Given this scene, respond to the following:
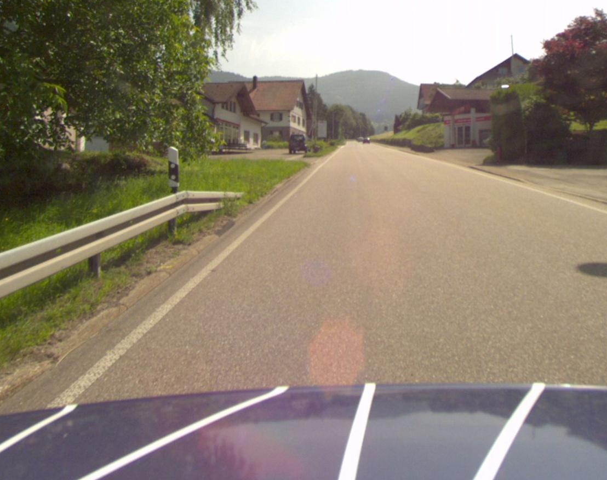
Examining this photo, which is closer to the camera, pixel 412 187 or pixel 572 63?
pixel 412 187

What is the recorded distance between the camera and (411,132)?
66.8 m

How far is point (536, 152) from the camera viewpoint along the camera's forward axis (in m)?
22.7

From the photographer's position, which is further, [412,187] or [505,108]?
[505,108]

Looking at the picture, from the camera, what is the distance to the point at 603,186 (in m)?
13.5

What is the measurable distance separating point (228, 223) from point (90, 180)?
24.0 feet

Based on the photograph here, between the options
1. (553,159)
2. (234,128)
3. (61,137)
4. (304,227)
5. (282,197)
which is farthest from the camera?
(234,128)

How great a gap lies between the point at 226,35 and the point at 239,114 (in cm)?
4233

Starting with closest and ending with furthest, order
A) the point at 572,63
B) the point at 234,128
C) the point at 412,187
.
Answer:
the point at 412,187 → the point at 572,63 → the point at 234,128

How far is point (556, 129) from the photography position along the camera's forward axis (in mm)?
22904

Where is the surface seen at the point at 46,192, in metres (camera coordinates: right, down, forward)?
(-6.51, -1.35, 13.91)

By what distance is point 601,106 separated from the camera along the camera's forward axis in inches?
871

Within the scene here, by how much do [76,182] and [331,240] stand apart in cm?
917

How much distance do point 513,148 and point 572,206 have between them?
13456 millimetres

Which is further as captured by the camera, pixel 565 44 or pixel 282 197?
pixel 565 44

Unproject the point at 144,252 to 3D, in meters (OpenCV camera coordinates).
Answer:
(-1.94, 0.11, 6.75)

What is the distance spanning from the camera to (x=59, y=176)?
46.2 ft

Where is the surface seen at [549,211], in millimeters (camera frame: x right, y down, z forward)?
(4889, -508, 9431)

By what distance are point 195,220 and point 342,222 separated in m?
2.71

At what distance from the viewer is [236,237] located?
846 centimetres

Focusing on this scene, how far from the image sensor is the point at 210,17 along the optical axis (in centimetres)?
1396

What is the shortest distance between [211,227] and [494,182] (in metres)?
10.2

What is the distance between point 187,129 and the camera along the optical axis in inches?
444
